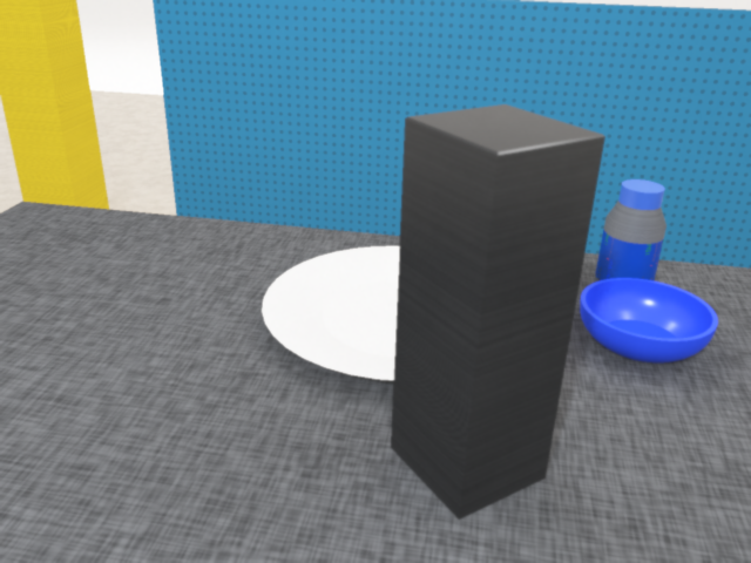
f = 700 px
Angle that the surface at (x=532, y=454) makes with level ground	90 degrees
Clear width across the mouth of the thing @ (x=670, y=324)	3in
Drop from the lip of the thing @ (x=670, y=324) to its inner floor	1in
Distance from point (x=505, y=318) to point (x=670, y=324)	10in
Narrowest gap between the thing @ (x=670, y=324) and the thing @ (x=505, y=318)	4in
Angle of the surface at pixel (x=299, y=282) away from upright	79 degrees
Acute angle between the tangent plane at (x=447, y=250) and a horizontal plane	90 degrees
